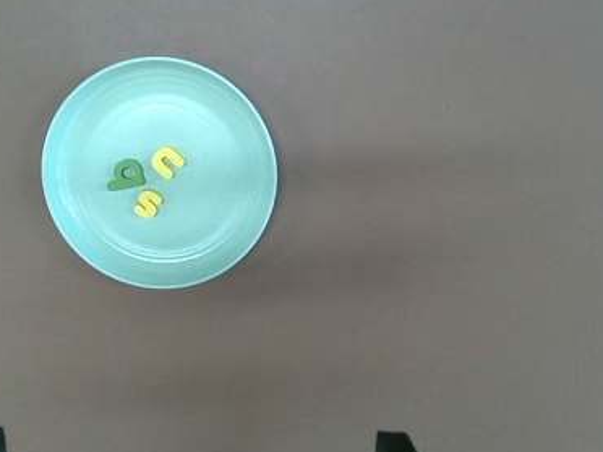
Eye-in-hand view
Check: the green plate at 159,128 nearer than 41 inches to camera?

Yes.

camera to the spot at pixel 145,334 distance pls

22.5 inches.

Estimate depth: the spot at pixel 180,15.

20.1 inches.

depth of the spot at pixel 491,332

23.5 inches.

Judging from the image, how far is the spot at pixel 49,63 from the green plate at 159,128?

4.3 inches.

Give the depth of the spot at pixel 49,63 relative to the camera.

20.1 inches.

